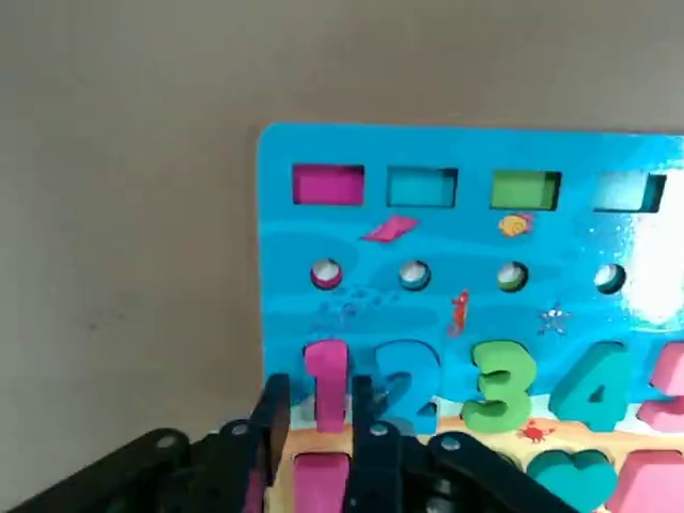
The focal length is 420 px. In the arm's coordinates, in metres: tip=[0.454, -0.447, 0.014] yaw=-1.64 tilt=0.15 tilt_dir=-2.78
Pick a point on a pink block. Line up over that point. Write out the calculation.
Pink block: at (652, 475)
Spot straight below the gripper: (322, 378)
Gap right in the picture ≈ 0.146 m
Gap up in the picture ≈ -0.050 m
Picture right, in the arm's axes = (cos(yaw), sin(yaw)) = (cos(-1.64), sin(-1.64)) = (-0.069, -0.998)
Picture up, in the arm's axes = (-sin(yaw), cos(yaw)) = (0.998, -0.069)
Move = gap right × picture right + gap up × picture up = 0.146 × (-0.069, -0.998) + (-0.050) × (0.998, -0.069) = (-0.060, -0.142) m
New position = tip + move = (0.454, -0.447) + (-0.060, -0.142) = (0.394, -0.589) m
Length of the move = √((-0.060)² + (-0.142)²) = 0.154 m
Lined up already (within 0.02 m)? 0.154 ≥ 0.02, so no
